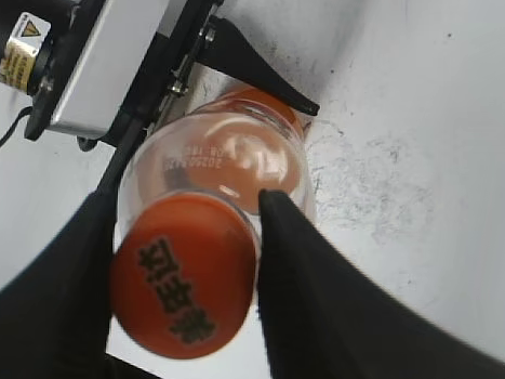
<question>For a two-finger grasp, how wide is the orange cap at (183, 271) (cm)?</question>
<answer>~2.8 cm</answer>
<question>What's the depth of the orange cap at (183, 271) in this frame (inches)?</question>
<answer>~4.0 in</answer>
